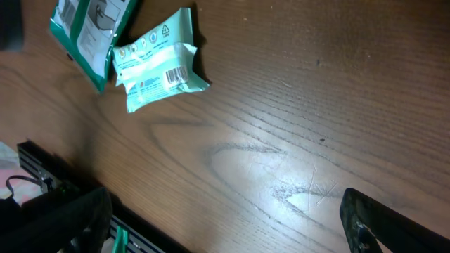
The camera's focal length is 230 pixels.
**Going to the slim mint-green packet near x=88, y=21 and then back again, does the gripper move rightward first, in the camera's view?
[1] yes
[2] no**
[2] no

**Laying a cloth over one half of the frame, left or right, which half leaves the mint green pouch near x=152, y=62 uncovered?
[1] left
[2] right**
[2] right

**If this photo were cut into a left photo and a right photo, which one, right or left, would the mint green pouch mostly fit into?
[1] right
[2] left**
[2] left

